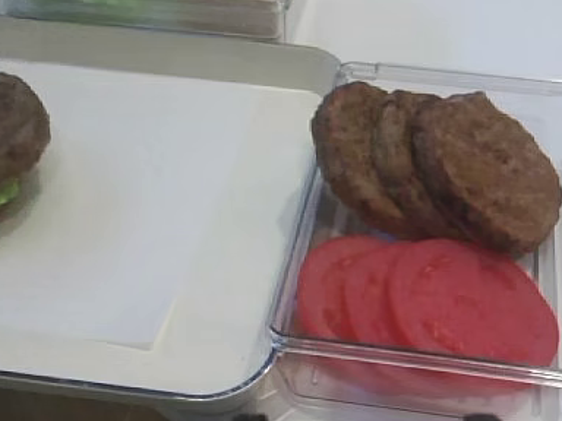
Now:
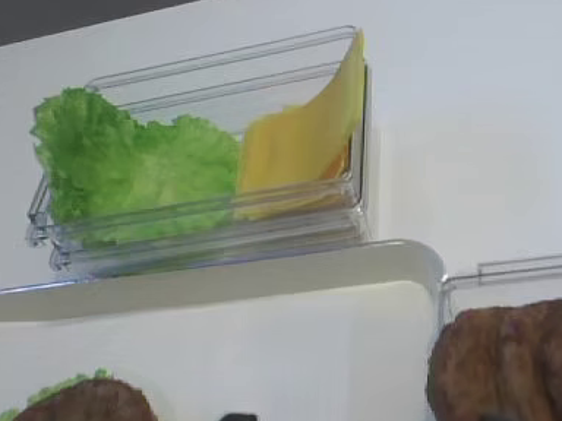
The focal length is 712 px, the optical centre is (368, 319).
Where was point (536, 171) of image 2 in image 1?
[439, 43]
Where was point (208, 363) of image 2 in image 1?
[105, 112]
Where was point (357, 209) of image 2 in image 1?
[280, 4]
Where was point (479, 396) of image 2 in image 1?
[355, 136]
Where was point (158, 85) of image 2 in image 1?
out of view
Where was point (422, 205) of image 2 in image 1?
[336, 44]
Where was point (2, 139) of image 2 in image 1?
out of view
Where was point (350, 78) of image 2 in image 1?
out of view
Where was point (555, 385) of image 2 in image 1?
[420, 136]
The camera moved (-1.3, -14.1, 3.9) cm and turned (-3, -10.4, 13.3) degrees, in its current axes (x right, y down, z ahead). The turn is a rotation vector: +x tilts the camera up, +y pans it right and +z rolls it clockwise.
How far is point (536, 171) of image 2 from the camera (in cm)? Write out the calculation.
Same point in image 1: (439, 43)
Lens distortion: small
With the camera's turn undone = (439, 43) rotated by (3, 10.4, -13.3) degrees = (501, -34)
Shift in y = -34 − 171 = -205 px
Pixels from centre = -34 − 319 = -353 px
Depth = (focal length × move down − pixels from centre × move ahead) ÷ shift = (712 × (-14.1) − (-353) × 3.9) ÷ (-205) = (-10039.2 − (-1376.7)) ÷ (-205) = -8662.5 ÷ (-205) = 42.3 cm
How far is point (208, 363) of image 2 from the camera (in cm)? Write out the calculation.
Same point in image 1: (105, 112)
Lens distortion: small
With the camera's turn undone = (105, 112) rotated by (3, 10.4, -13.3) degrees = (198, 133)
Shift in y = 133 − 363 = -230 px
Pixels from centre = 133 − 319 = -186 px
Depth = (focal length × move down − pixels from centre × move ahead) ÷ shift = (712 × (-14.1) − (-186) × 3.9) ÷ (-230) = (-10039.2 − (-725.4)) ÷ (-230) = -9313.8 ÷ (-230) = 40.5 cm
